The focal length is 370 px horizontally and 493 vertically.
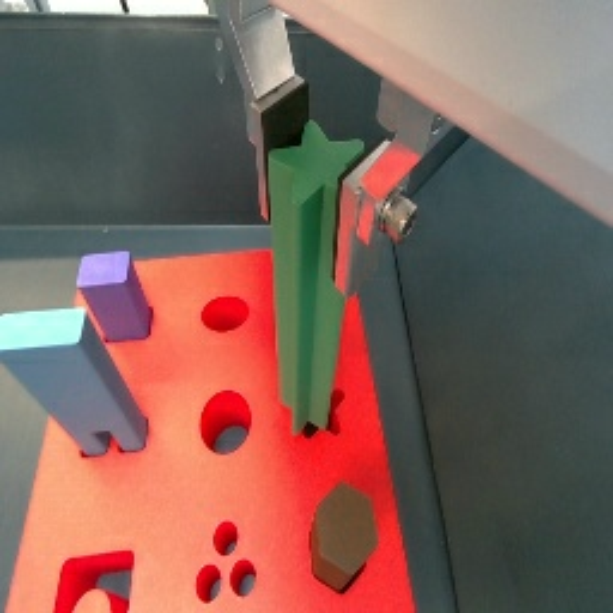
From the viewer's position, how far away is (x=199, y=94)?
33.7 cm

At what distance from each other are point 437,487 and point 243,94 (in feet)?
0.99

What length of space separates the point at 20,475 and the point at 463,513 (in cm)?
33.3

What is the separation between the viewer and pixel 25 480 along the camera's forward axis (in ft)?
0.93

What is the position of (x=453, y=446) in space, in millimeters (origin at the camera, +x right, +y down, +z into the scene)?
(119, 81, 286)

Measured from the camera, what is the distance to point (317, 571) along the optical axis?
8.14 inches

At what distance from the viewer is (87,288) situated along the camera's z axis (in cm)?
24.6

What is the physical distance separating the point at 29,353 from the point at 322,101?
275mm

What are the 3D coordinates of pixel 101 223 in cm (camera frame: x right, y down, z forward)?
(-21.2, -6.7, 39.8)

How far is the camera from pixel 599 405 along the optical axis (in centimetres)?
22.6

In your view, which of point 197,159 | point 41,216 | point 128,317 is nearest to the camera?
point 128,317

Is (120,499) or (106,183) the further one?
(106,183)

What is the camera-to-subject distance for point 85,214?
393mm

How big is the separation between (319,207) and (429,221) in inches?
10.46

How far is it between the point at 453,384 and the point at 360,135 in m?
0.19

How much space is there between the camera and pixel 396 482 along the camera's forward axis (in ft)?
0.96

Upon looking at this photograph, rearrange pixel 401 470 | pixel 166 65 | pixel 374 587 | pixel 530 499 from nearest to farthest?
pixel 374 587 < pixel 530 499 < pixel 401 470 < pixel 166 65

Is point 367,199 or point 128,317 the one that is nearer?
point 367,199

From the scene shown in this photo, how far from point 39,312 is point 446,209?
328mm

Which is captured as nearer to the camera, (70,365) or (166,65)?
(70,365)

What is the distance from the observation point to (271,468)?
0.25 metres

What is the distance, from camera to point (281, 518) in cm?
23.2

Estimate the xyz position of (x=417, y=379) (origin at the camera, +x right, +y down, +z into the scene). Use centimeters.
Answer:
(10.4, 4.8, 32.8)
